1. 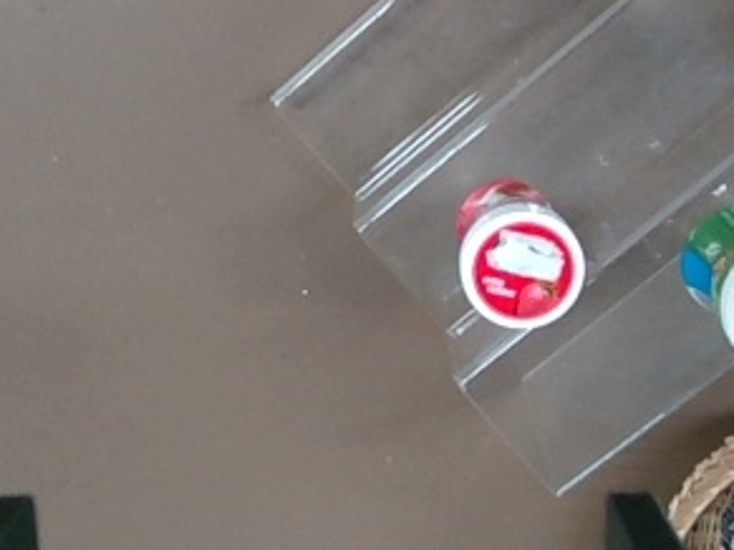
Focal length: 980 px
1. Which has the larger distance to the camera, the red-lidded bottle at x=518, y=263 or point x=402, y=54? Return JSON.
{"estimate": "point x=402, y=54"}
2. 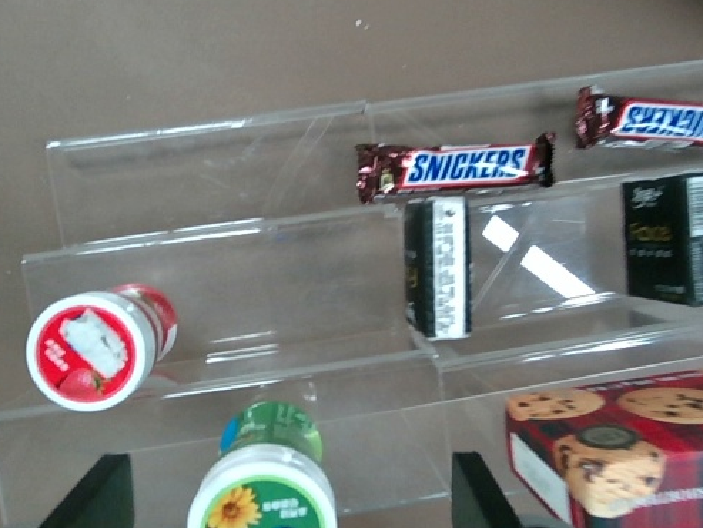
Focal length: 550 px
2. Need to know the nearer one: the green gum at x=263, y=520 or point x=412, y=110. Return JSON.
{"estimate": "green gum at x=263, y=520"}
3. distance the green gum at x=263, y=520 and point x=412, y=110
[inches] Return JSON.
{"estimate_in": 12.8}
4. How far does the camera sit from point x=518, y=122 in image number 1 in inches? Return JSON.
{"estimate_in": 22.7}
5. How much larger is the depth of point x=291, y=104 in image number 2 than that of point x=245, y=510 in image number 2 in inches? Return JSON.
{"estimate_in": 8.8}
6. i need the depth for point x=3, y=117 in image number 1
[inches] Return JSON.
{"estimate_in": 23.3}
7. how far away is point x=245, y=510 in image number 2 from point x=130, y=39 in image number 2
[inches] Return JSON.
{"estimate_in": 14.0}
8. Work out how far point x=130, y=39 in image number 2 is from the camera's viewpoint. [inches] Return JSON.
{"estimate_in": 15.9}
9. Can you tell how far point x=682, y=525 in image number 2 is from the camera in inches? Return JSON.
{"estimate_in": 8.3}
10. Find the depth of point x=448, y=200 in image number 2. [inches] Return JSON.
{"estimate_in": 11.3}
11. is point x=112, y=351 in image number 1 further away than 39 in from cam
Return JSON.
{"estimate": false}
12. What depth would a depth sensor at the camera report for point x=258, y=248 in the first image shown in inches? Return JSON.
{"estimate_in": 23.9}
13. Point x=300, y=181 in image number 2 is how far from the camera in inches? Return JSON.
{"estimate_in": 16.5}
